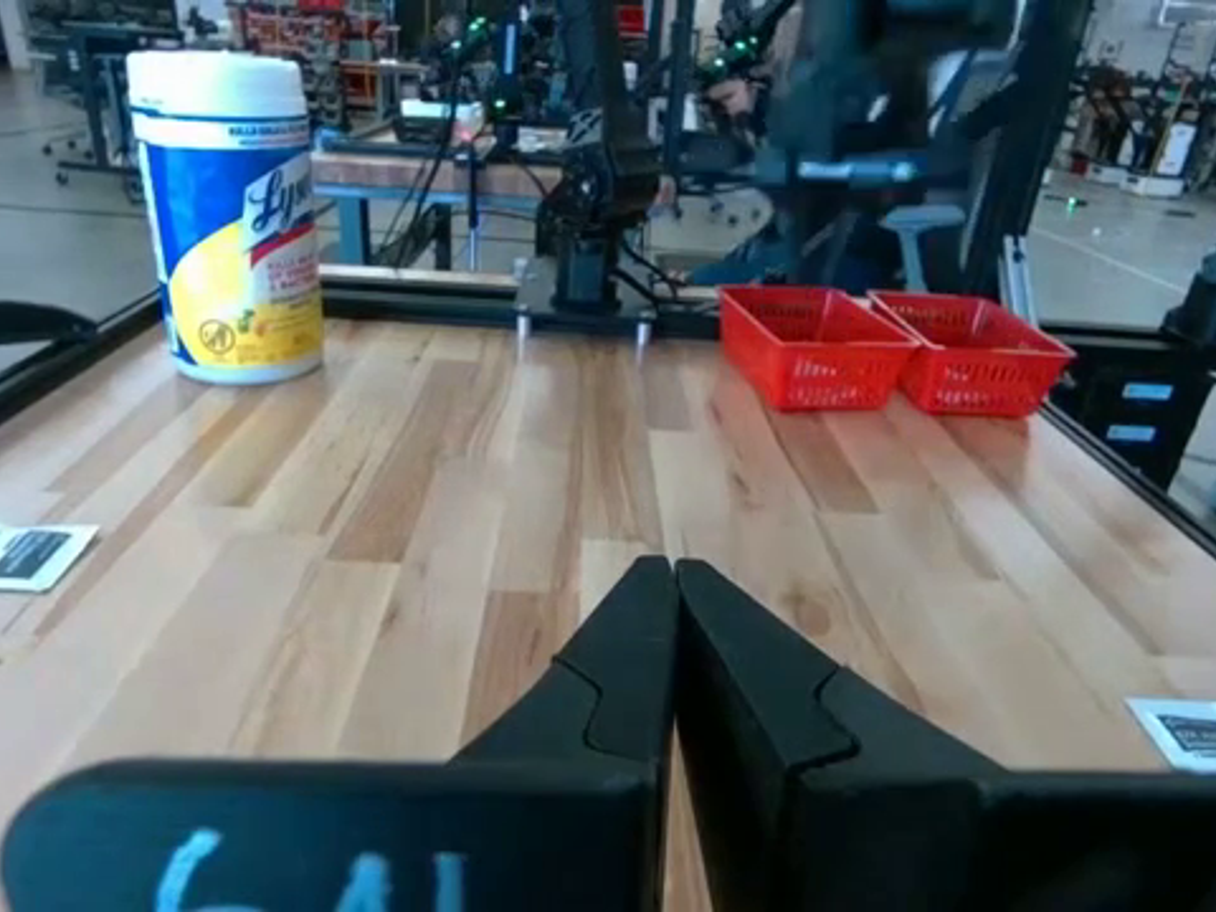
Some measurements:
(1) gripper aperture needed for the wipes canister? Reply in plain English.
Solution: Just about 10 cm.
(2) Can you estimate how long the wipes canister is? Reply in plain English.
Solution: It comes to about 21 cm.
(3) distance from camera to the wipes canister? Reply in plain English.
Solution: About 50 cm from the camera.
